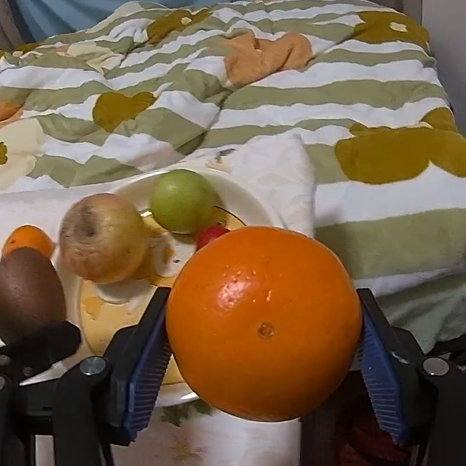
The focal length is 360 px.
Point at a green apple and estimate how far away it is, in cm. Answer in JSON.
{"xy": [184, 199], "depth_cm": 26.8}
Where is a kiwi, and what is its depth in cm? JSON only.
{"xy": [23, 293], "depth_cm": 14.6}
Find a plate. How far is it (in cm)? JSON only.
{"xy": [101, 309], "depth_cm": 26.5}
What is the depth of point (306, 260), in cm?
9.6
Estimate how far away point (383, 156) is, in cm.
46.6
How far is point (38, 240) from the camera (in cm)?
28.0
